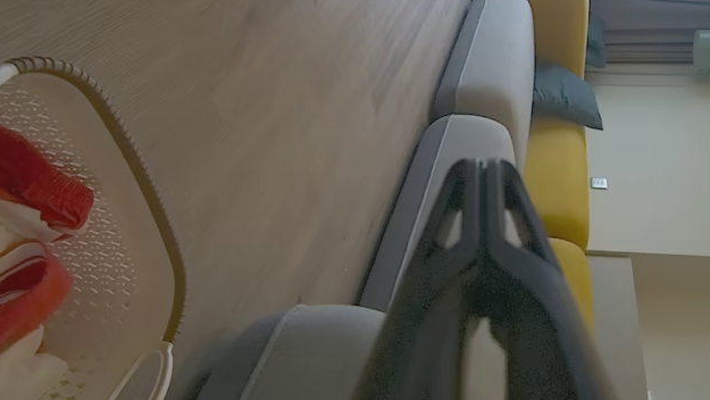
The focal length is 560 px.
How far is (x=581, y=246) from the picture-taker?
7.659 ft

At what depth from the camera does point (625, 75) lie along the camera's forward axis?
3.793m

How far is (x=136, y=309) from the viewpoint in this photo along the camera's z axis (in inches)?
23.59

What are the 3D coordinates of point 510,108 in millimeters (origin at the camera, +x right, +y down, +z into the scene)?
(574, -337, 2043)

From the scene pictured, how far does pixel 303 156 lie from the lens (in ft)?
3.852

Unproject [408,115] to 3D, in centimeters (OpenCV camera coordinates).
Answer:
(16.9, -27.8, 186.4)

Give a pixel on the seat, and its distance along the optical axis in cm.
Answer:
(275, 396), 78.2 cm

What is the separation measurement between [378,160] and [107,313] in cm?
108.3

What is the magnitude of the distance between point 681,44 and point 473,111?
8.623 feet

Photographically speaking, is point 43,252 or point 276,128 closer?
point 43,252

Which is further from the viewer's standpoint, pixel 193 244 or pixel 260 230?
pixel 260 230

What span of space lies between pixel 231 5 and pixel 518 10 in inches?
81.62

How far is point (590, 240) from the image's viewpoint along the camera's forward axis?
8.586 ft

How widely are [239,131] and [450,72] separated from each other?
142.8 centimetres

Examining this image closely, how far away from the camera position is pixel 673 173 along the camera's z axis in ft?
9.525

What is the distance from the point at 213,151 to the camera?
35.37 inches

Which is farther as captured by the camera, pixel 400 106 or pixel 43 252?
pixel 400 106

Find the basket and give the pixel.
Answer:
[161, 225]

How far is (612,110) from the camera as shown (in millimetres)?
3454
